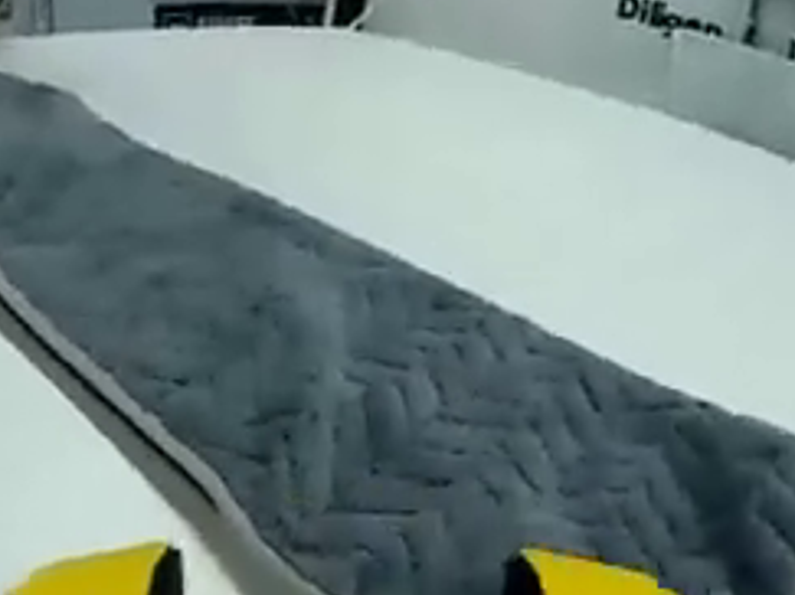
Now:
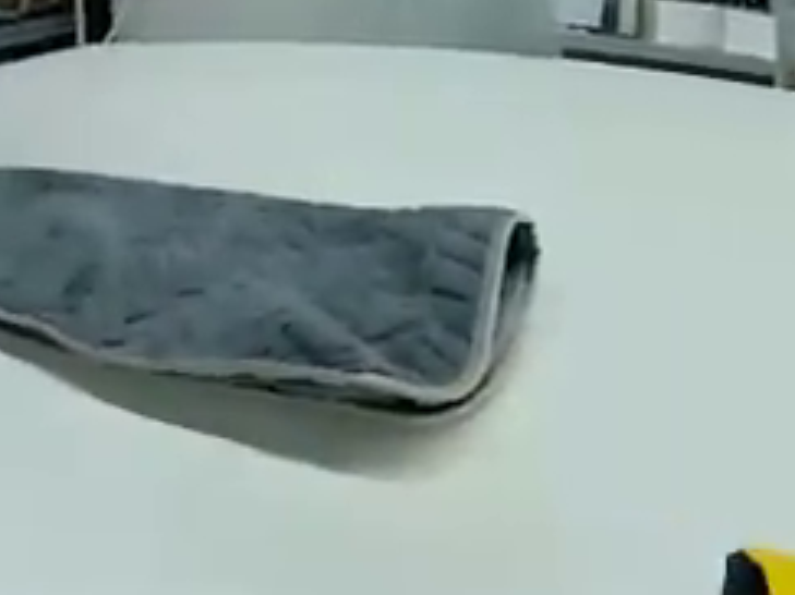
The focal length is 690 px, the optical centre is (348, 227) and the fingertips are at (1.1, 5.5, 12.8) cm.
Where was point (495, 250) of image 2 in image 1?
out of view
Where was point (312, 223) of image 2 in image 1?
[595, 392]
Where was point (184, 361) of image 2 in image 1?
out of view
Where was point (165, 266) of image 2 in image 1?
[398, 419]
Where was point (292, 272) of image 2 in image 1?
[565, 481]
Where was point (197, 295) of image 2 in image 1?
[436, 493]
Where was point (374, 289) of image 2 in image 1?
[667, 539]
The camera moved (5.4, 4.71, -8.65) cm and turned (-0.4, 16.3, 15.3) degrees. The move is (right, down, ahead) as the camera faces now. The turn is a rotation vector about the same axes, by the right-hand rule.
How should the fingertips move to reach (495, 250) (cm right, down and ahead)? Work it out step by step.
In image 1: out of view, so can't triangulate
Depth ≈ 28.5 cm
Right of the camera = (x − centre x) × depth / focal length = (495 − 348) × 28.5 / 690 = 6.1 cm
Down from the camera = (y − centre y) × depth / focal length = (250 − 227) × 28.5 / 690 = 0.9 cm
From the fingertips = (right, down, depth) − fingertips = (6.1, 0.9, 28.5) − (1.1, 5.5, 12.8) = (5.0, -4.6, 15.7) cm
Would closing now pinch that exact spot? no
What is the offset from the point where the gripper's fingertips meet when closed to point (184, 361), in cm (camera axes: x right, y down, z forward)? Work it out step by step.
In image 1: out of view, so can't triangulate
Depth ≈ 23.5 cm
Right of the camera ≈ -5.8 cm
Down from the camera ≈ 4.7 cm
From the fingertips = (right, down, depth) − fingertips = (-5.8, 4.7, 23.5) − (1.1, 5.5, 12.8) = (-6.9, -0.8, 10.7) cm
Would closing now pinch that exact spot? no
